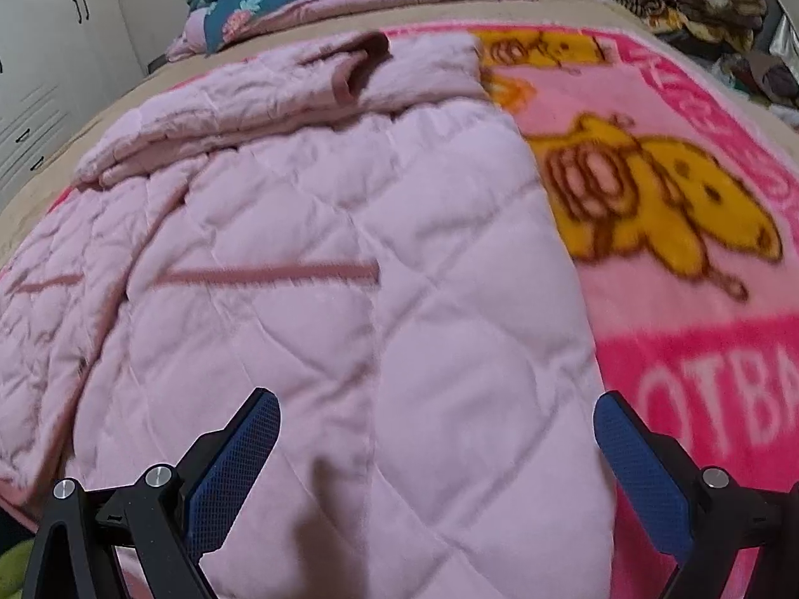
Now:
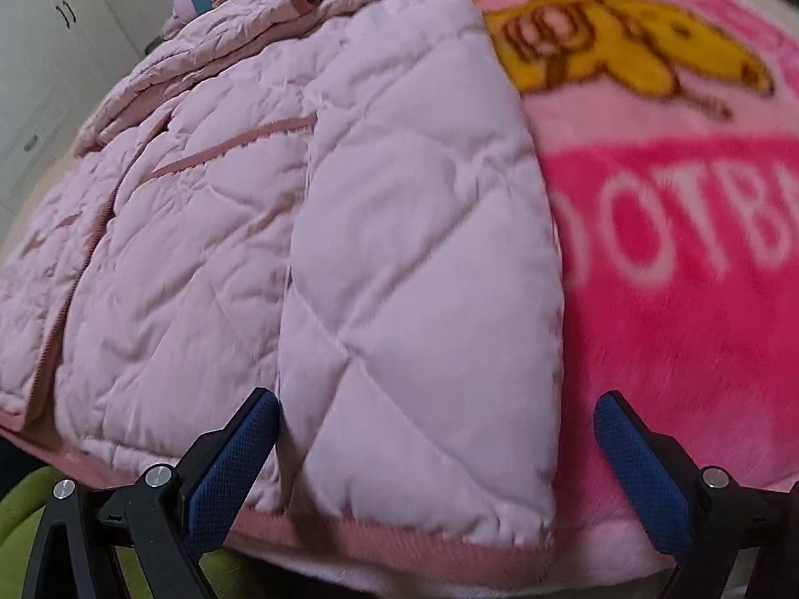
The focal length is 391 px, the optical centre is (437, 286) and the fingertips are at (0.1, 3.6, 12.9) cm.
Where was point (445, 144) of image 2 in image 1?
[523, 344]
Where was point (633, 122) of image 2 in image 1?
[669, 306]
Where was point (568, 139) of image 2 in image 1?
[614, 323]
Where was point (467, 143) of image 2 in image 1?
[545, 347]
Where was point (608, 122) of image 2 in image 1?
[648, 306]
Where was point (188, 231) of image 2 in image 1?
[243, 378]
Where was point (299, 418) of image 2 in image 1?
[397, 589]
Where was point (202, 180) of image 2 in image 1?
[247, 309]
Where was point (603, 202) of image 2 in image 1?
[641, 396]
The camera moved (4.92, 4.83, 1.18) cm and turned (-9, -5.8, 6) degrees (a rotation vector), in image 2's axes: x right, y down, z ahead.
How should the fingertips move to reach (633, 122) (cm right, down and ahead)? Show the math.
In image 1: (669, 306)
Lens distortion: too large to triangulate
Depth by eye: about 15.8 cm
Right of the camera: about 9.4 cm
Down from the camera: about -7.8 cm
Offset = (right, down, depth) - fingertips = (9.4, -7.8, 15.8) - (0.1, 3.6, 12.9) = (9.3, -11.4, 2.9) cm
Is that point where the fingertips would close? no
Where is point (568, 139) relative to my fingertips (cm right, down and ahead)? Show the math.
In image 1: (614, 323)
Lens distortion: too large to triangulate
Depth by eye: about 16.2 cm
Right of the camera: about 6.0 cm
Down from the camera: about -6.7 cm
Offset = (right, down, depth) - fingertips = (6.0, -6.7, 16.2) - (0.1, 3.6, 12.9) = (5.9, -10.3, 3.3) cm
Is that point where the fingertips would close? no
